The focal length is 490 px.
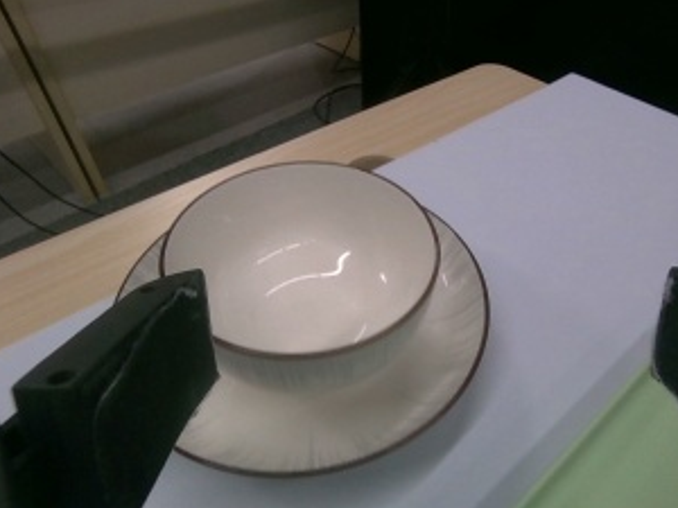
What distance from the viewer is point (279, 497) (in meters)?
0.205

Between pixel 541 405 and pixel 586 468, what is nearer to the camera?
pixel 586 468

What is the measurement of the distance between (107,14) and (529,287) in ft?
4.231

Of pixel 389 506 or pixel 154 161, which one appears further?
pixel 154 161

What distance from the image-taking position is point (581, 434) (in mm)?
215

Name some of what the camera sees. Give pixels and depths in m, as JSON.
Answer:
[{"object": "bowl", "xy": [301, 267], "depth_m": 0.271}]

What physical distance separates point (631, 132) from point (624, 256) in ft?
0.510

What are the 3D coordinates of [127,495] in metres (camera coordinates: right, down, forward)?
(-0.028, 0.032, 0.067)

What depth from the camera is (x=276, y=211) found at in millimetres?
251

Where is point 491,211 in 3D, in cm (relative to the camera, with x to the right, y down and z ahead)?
(10.4, -2.9, 32.6)

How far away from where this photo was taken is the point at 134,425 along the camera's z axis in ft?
0.226

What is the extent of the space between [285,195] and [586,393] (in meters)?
0.178

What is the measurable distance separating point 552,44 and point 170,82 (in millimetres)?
998

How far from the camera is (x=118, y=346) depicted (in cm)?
6.8

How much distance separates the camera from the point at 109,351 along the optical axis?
0.218 feet

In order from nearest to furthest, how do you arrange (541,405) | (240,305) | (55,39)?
(541,405)
(240,305)
(55,39)

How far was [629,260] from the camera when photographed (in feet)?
0.946

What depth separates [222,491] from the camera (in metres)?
0.209
